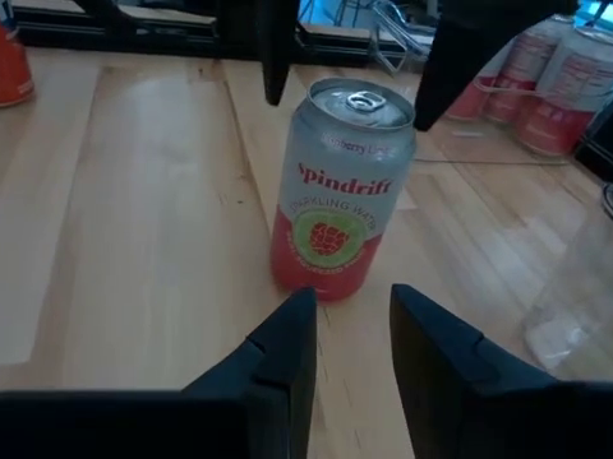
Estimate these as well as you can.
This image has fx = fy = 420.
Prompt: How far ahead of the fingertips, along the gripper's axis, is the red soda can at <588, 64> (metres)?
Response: 0.339 metres

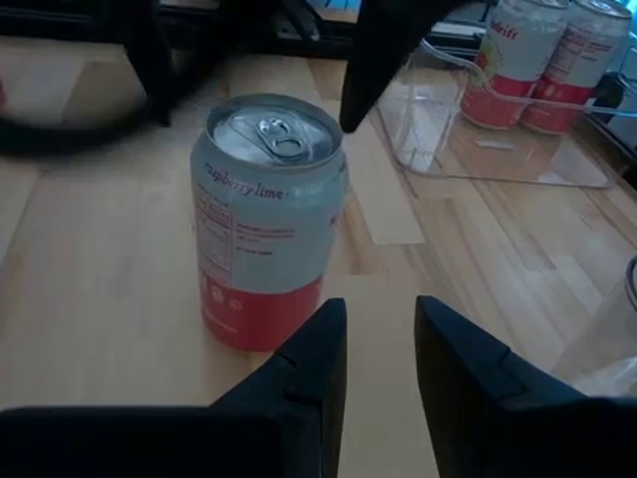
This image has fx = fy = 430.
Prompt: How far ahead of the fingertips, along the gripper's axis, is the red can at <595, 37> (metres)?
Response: 0.333 metres

